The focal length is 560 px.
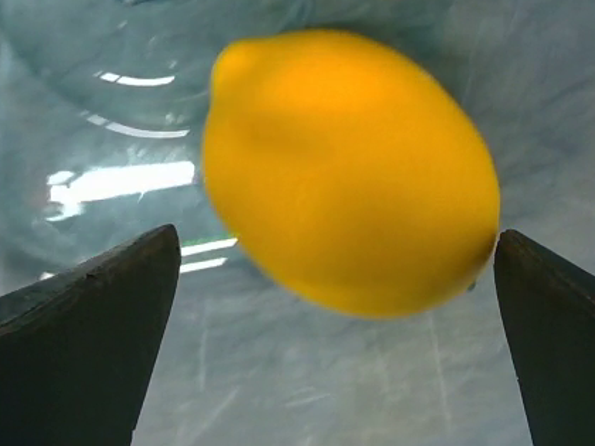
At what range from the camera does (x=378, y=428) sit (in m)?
0.24

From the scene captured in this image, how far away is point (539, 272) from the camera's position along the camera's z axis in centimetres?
11.1

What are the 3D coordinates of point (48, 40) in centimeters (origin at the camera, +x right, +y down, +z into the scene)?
(-7.6, -5.6, 17.2)

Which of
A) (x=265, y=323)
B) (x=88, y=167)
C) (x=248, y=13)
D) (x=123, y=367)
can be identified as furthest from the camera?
(x=265, y=323)

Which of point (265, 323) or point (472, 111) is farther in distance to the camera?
point (265, 323)

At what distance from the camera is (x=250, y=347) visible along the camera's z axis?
225mm

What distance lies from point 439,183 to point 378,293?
3.2 cm

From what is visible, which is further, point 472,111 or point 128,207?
point 128,207

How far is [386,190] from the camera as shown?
12.8cm

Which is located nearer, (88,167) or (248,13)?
(248,13)

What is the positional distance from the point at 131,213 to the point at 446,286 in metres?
0.11

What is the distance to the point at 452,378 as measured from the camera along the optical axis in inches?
9.10

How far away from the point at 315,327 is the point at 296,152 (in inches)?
4.20

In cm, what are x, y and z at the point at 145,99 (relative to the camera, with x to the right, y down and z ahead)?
(-4.8, -4.0, 18.0)

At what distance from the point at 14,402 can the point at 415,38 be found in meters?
0.14

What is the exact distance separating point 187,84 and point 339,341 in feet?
0.37

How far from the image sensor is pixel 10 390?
0.281ft

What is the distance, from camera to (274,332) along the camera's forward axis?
222mm

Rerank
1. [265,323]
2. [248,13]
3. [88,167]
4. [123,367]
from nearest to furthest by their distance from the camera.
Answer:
[123,367]
[248,13]
[88,167]
[265,323]

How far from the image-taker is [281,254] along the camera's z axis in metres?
0.14

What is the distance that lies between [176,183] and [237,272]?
40 mm

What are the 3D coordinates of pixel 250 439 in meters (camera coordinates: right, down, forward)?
(-0.020, 0.092, 0.249)

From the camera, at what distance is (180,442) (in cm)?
25.0
